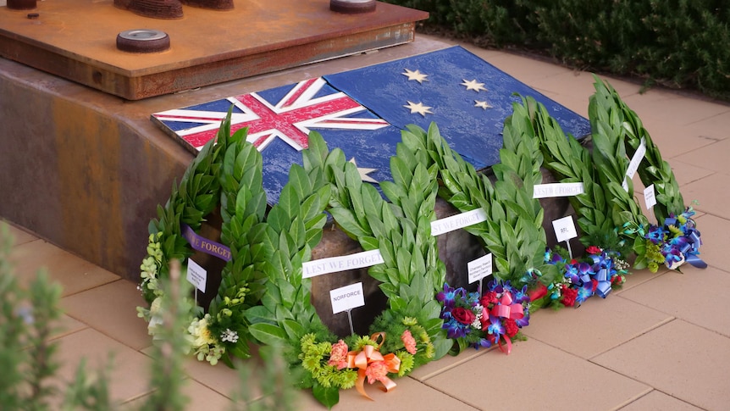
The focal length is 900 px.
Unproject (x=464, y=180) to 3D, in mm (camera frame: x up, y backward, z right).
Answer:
(94, -3445, 383)

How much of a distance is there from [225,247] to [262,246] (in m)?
0.20

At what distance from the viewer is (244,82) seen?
4086mm

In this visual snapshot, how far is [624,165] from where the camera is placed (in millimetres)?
3877

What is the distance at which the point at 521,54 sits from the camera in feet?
25.5

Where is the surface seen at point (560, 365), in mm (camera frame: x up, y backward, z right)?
(-579, -3244, 707)

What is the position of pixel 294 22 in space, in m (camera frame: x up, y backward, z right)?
(0.93, -4.53, -0.36)

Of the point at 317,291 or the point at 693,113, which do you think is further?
the point at 693,113

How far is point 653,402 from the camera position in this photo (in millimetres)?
3049

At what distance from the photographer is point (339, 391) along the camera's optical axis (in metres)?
3.03

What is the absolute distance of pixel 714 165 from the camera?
5.28 metres

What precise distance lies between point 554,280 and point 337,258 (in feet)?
3.26

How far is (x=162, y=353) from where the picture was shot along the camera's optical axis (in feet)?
4.05

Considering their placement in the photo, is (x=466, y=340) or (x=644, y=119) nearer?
(x=466, y=340)

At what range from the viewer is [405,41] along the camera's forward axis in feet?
15.9

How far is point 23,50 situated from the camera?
4078mm

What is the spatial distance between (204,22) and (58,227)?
4.02 feet

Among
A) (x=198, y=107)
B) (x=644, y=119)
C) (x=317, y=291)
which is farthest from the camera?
(x=644, y=119)

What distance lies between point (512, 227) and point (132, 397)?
60.7 inches

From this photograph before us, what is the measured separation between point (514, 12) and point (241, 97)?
15.2 ft

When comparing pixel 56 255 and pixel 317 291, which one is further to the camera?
pixel 56 255

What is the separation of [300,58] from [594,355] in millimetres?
1997

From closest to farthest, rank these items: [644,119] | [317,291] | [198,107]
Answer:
1. [317,291]
2. [198,107]
3. [644,119]
